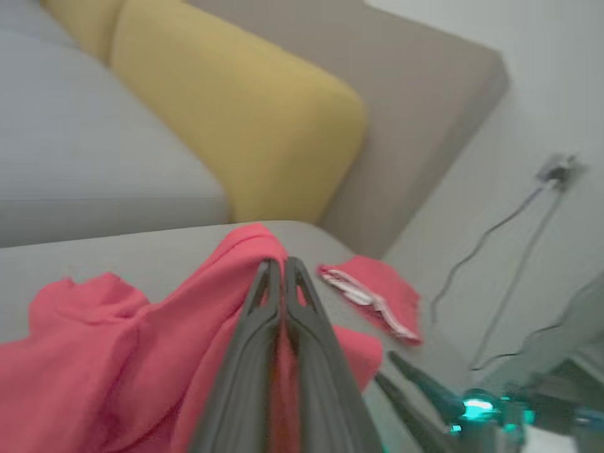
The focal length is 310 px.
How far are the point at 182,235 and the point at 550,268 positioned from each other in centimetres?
101.1

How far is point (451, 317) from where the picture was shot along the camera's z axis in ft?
3.56

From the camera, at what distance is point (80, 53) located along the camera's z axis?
1133mm

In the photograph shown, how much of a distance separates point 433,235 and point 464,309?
26.8 centimetres

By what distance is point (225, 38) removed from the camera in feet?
2.97

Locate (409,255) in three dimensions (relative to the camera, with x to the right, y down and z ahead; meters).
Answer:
(0.395, 0.109, 1.160)

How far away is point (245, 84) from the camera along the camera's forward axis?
2.665ft

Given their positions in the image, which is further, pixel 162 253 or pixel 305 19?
pixel 305 19

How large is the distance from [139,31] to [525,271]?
1590 millimetres

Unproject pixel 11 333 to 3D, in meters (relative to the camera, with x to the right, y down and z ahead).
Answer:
(-0.260, 0.096, 0.245)

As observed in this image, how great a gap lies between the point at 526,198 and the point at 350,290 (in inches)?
28.84

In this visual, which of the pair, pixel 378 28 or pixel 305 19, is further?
pixel 305 19

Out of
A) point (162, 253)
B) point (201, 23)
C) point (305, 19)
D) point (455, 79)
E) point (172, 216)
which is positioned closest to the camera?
point (162, 253)

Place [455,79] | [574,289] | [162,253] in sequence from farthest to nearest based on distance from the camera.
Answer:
[574,289]
[455,79]
[162,253]

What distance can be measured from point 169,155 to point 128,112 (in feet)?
0.78

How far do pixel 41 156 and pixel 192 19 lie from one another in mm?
764

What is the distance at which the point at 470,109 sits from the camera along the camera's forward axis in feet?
2.67

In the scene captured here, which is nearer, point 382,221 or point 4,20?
point 382,221

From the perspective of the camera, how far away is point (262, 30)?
1188mm

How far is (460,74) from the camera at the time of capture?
0.80 metres

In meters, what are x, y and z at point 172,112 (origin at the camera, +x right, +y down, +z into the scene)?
(-0.433, -0.383, 1.012)

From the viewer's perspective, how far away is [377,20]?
3.019 ft

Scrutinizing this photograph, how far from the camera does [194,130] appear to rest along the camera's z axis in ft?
3.08
